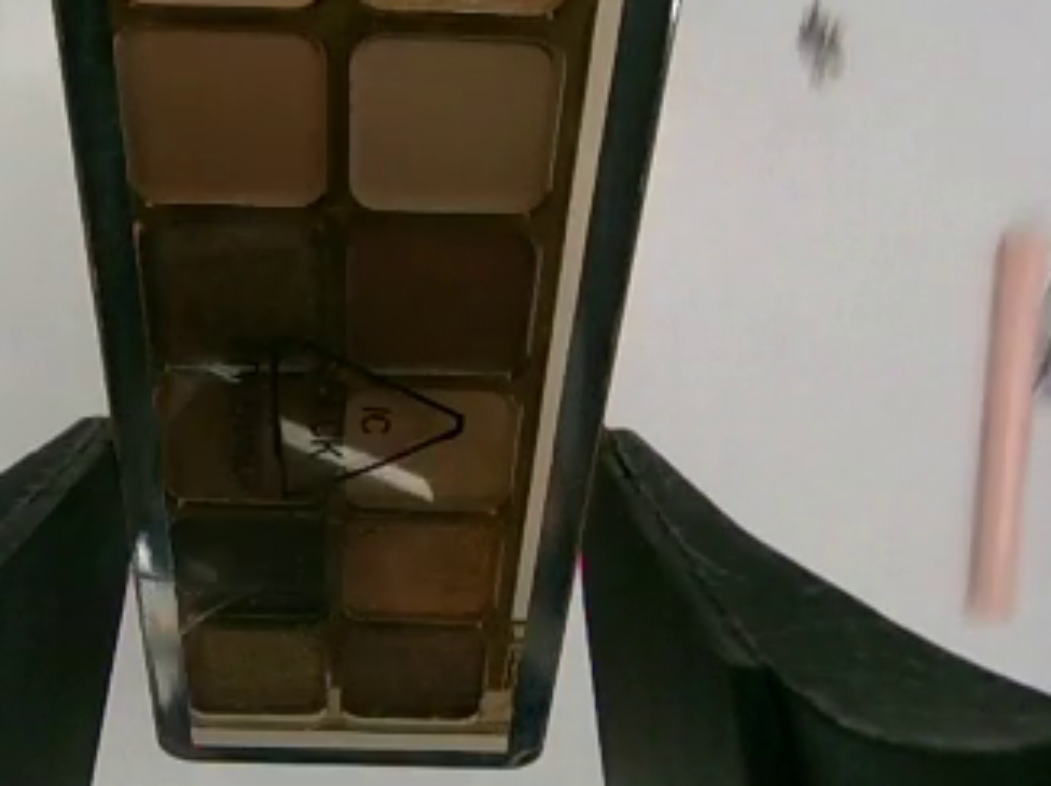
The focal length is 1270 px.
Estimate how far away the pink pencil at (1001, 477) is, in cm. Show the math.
Physical size ~ 13.0 cm
Edges: (988, 615), (1025, 232)
Size in the image = sqrt((1025 - 988)**2 + (615 - 232)**2) = 385 px
Distance from the camera = focal length * physical size / size in the image = 1270 * 13.0 / 385 = 42.9 cm
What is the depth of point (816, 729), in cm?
6.4
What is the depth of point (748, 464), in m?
0.385
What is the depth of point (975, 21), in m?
0.375
